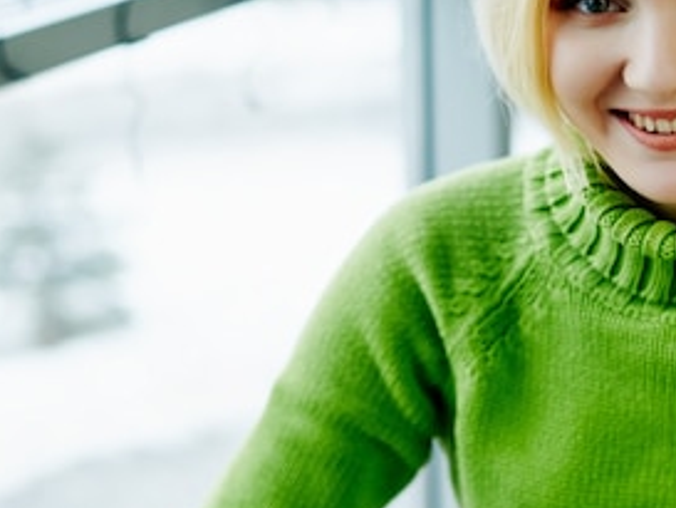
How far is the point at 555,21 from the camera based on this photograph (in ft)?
3.90

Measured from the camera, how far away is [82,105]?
197cm

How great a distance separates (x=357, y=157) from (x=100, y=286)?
1.57 ft

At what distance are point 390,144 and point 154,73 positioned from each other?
1.56ft

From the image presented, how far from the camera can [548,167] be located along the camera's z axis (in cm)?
133

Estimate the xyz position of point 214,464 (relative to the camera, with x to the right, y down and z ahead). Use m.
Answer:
(-0.14, 0.24, 2.30)

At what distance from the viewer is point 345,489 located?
1.30 meters

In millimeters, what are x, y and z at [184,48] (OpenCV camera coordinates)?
(-161, -216, 2105)

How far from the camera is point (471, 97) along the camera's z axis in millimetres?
2390

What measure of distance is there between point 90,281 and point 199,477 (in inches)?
13.4

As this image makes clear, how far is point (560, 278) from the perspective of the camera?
4.23 ft

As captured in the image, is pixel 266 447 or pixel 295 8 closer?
pixel 266 447

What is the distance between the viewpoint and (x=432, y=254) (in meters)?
1.32

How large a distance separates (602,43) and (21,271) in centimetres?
89

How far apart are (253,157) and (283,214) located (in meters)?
0.11

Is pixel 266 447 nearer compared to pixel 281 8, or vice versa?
pixel 266 447

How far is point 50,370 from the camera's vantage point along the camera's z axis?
78.5 inches

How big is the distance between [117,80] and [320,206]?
1.55 feet

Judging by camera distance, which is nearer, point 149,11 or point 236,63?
point 149,11

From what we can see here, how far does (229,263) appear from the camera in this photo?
2287 millimetres

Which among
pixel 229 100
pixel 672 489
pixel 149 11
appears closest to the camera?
pixel 672 489

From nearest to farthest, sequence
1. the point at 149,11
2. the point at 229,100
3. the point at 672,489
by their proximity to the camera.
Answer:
the point at 672,489 < the point at 149,11 < the point at 229,100

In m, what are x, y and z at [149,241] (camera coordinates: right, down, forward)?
(-0.20, -0.01, 2.13)
